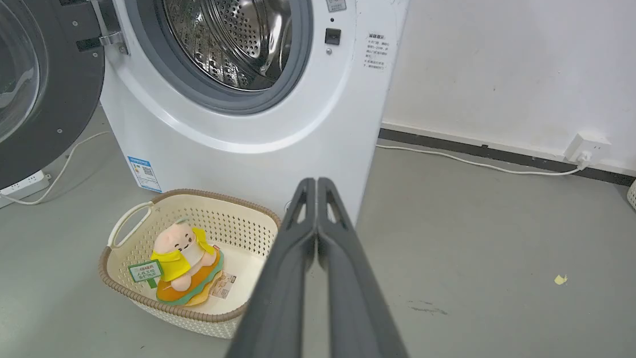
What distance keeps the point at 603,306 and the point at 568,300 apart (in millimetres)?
79

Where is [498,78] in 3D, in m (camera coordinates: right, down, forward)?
(0.551, -0.309, 0.853)

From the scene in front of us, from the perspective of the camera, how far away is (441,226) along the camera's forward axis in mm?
783

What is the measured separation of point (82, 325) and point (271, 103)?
1.869 feet

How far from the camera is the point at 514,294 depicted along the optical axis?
0.65 m

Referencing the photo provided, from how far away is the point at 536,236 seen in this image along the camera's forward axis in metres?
0.78

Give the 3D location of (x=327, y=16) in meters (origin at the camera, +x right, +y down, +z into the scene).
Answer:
(0.013, -0.234, 0.394)

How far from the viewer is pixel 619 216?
0.84 m

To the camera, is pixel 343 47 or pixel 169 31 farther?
pixel 169 31

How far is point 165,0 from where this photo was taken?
0.51 metres

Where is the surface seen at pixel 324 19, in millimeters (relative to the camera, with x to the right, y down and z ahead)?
(10, -232, 397)

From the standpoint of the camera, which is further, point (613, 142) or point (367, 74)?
point (613, 142)

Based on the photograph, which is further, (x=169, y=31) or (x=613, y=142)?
(x=613, y=142)

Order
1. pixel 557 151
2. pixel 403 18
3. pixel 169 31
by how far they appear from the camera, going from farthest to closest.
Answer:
pixel 557 151 → pixel 169 31 → pixel 403 18

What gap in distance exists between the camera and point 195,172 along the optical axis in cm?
66.0

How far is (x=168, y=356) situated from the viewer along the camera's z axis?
50.4 centimetres

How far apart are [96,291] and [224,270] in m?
0.27

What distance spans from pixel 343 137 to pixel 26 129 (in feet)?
1.78

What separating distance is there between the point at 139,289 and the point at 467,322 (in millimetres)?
658

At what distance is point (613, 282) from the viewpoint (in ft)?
2.21

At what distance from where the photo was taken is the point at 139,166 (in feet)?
2.32

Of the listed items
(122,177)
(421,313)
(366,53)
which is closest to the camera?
(366,53)

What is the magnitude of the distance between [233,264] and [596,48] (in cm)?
110.5
